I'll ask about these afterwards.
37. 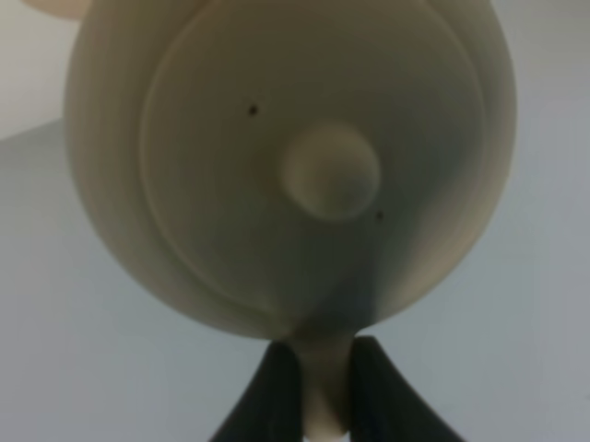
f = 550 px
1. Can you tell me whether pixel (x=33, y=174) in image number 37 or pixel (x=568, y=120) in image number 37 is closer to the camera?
pixel (x=568, y=120) in image number 37
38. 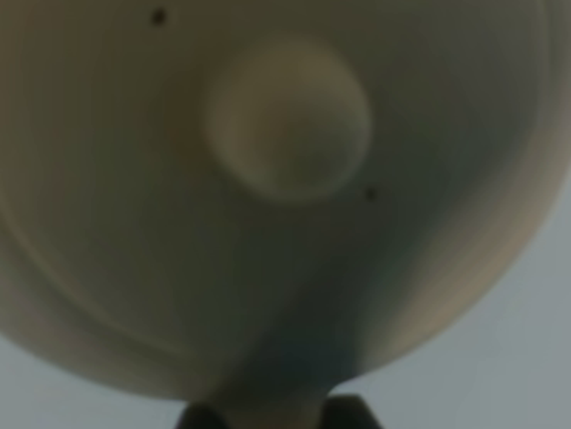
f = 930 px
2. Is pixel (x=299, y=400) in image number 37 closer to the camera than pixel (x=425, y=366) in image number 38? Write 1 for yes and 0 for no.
1
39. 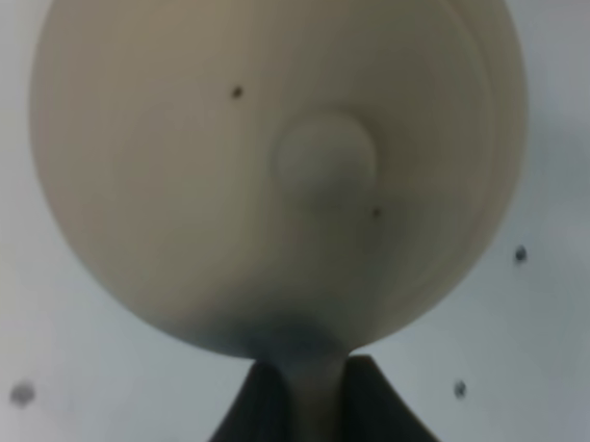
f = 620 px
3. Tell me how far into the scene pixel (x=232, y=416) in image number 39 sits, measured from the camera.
around 92 mm
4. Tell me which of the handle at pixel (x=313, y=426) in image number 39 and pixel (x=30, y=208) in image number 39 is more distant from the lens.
pixel (x=30, y=208) in image number 39
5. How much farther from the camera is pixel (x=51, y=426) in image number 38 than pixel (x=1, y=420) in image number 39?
283 mm
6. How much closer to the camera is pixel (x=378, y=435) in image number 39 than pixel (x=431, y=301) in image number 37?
362 mm
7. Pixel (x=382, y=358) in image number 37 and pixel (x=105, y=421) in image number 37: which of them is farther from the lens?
pixel (x=105, y=421) in image number 37
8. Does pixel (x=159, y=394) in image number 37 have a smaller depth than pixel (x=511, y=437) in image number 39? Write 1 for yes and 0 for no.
0
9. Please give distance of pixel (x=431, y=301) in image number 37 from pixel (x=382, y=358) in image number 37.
around 362 mm
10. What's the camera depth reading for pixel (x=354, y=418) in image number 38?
around 108 mm
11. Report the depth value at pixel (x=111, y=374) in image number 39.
around 225 mm
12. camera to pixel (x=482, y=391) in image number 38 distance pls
around 457 mm
